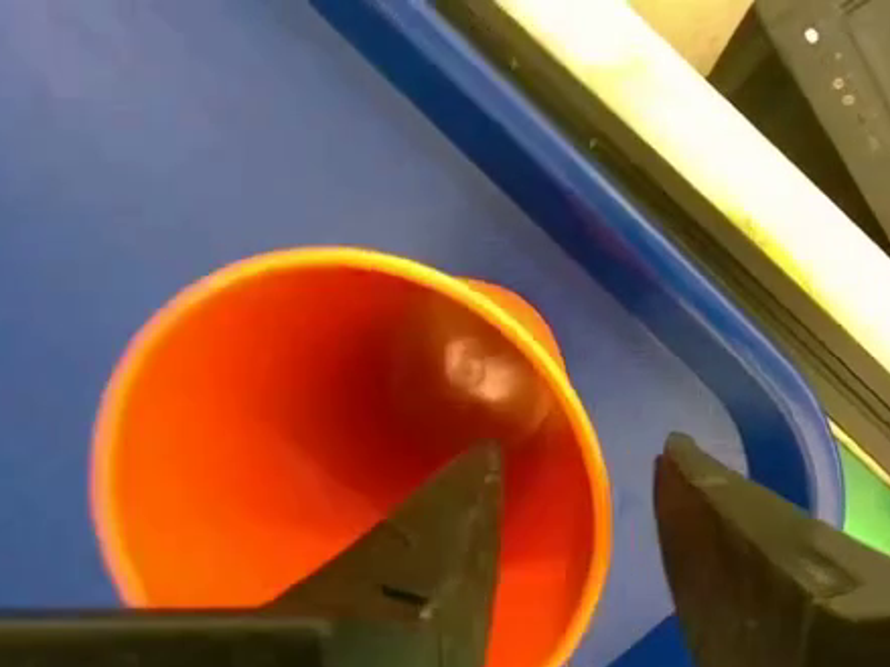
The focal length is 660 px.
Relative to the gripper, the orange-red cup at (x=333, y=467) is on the left.
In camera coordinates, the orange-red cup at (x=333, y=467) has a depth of 14.8 centimetres.
